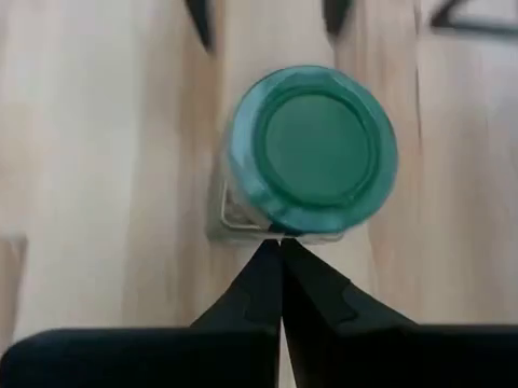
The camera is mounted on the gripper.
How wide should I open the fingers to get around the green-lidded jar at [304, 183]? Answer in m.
0.044 metres
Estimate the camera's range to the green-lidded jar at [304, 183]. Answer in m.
0.083 metres
